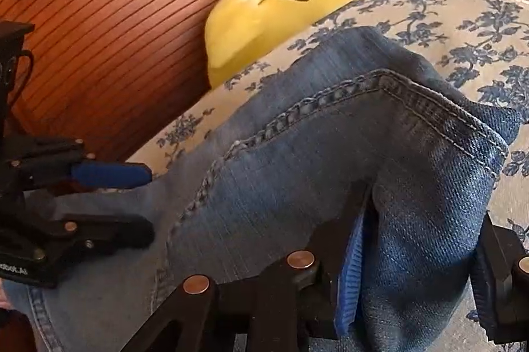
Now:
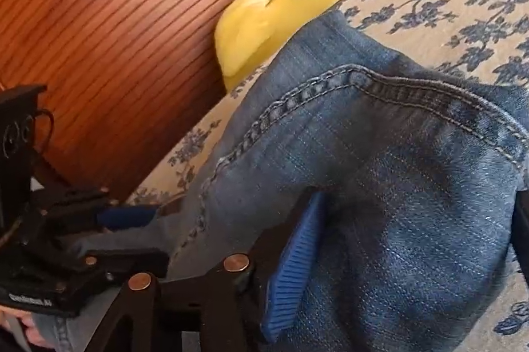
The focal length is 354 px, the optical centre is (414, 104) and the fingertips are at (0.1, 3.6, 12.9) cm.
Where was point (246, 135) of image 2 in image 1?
[270, 125]
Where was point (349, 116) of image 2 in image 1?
[375, 117]
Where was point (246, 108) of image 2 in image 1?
[271, 99]
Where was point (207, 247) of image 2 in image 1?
[209, 223]
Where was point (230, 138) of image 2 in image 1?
[247, 125]
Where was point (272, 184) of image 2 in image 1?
[296, 174]
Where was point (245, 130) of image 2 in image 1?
[268, 120]
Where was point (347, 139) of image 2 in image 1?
[372, 138]
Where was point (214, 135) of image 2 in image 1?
[207, 122]
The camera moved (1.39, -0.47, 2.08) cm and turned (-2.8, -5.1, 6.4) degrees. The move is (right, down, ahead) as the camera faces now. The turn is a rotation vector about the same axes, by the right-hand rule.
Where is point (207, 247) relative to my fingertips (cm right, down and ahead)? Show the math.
Match in image 1: (209, 223)
Lens distortion: too large to triangulate
Depth by eye ≈ 12.4 cm
Right of the camera ≈ -8.9 cm
Down from the camera ≈ 6.1 cm
Offset = (right, down, depth) - fingertips = (-8.9, 6.1, 12.4) - (0.1, 3.6, 12.9) = (-9.0, 2.5, -0.5) cm
If I closed now, would that point be between the fingertips? no
